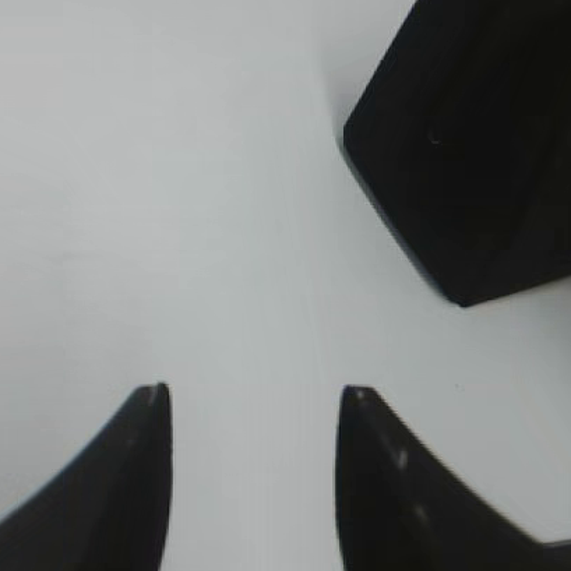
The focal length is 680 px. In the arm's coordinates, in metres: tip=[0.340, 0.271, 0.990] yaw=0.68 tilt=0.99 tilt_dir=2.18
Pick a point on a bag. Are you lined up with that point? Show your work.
Bag: pixel (479, 131)
Spot straight below the gripper: below the image
Gap right in the image: about 0.117 m
Gap up in the image: about 0.192 m
Image right, in the arm's axes = (cos(yaw), sin(yaw)) = (cos(0.68), sin(0.68)) = (0.778, 0.629)
Image up, in the arm's axes = (-sin(yaw), cos(yaw)) = (-0.629, 0.778)
Move = gap right * image right + gap up * image up = 0.117 * (0.778, 0.629) + 0.192 * (-0.629, 0.778) = (-0.030, 0.223) m
Goal = tip + move = (0.340, 0.271) + (-0.030, 0.223) = (0.310, 0.494) m
Length of the move = sqrt((-0.030)^2 + 0.223^2) = 0.225 m
Lined up (within 0.02 m)? 0.225 >= 0.02, so no
